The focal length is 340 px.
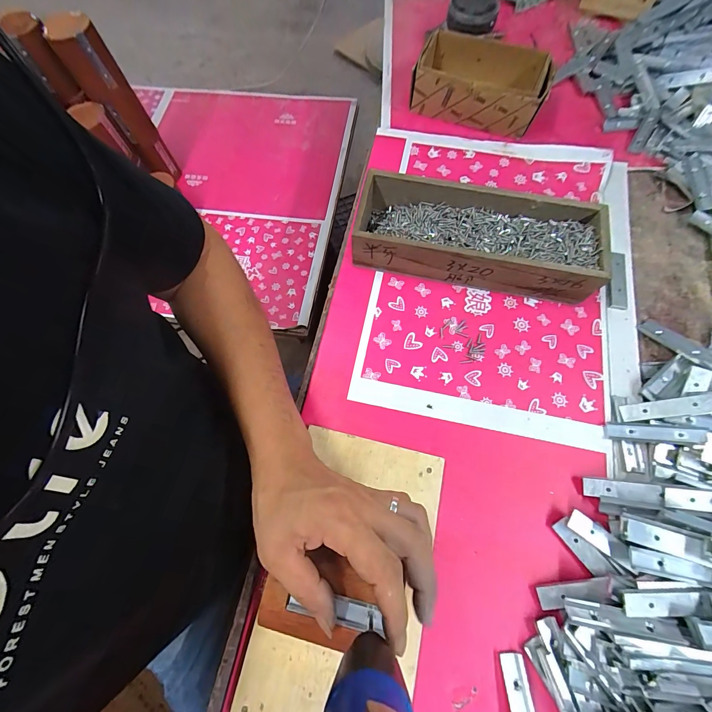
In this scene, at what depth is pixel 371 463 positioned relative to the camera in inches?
13.53

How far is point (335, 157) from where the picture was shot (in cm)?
89.4

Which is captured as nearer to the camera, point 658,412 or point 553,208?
point 658,412

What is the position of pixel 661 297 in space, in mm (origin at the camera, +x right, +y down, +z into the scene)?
(380, -73, 417)

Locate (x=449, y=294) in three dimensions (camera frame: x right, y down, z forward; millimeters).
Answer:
(117, -77, 418)

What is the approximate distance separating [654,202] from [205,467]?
0.653m

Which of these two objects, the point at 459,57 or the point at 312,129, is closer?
the point at 459,57

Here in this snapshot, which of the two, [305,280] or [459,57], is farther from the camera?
[305,280]

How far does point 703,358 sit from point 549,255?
7.80 inches

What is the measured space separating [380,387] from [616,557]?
26.5 centimetres

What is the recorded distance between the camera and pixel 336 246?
107.0cm

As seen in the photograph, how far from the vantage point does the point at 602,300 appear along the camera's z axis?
410 millimetres

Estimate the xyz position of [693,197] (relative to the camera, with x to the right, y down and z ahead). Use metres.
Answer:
(0.449, -0.211, 0.446)

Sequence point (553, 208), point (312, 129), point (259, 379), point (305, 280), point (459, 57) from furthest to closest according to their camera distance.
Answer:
point (312, 129)
point (305, 280)
point (459, 57)
point (553, 208)
point (259, 379)

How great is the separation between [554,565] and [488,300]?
28.6 cm

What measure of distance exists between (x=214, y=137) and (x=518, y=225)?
993mm

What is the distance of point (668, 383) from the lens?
1.193ft

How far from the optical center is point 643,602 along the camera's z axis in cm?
27.0

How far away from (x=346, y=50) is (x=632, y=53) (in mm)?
2082

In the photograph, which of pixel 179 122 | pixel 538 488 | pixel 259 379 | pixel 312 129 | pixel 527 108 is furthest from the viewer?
pixel 179 122

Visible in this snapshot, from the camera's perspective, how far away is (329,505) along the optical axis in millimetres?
218

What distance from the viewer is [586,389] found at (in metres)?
0.376

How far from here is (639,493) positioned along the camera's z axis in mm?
312
